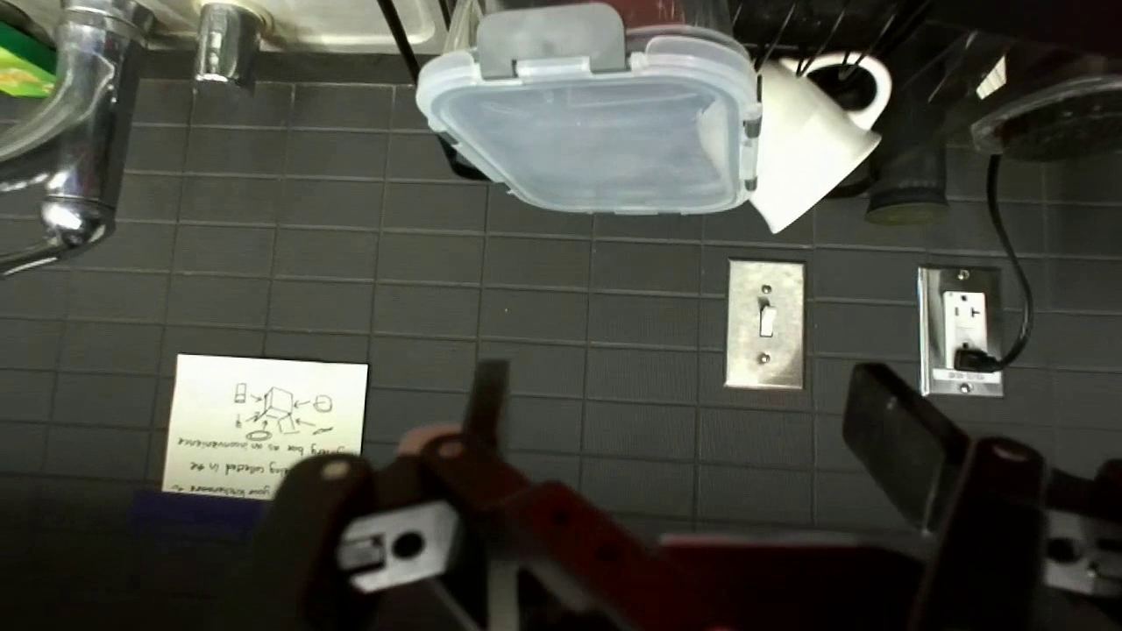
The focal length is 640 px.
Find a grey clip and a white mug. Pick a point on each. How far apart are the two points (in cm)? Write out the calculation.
Grey clip: at (571, 29), depth ≈ 24.0 cm
White mug: at (820, 138), depth ≈ 41.1 cm
Difference across the image ≈ 16.2 cm
Depth difference = 41.1 − 24.0 = 17.1 cm
Distance = √(difference across the image² + depth difference²) = √(16.2² + 17.1²) = 23.6 cm
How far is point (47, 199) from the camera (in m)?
0.46
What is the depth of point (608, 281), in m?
0.57
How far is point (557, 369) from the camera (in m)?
0.56
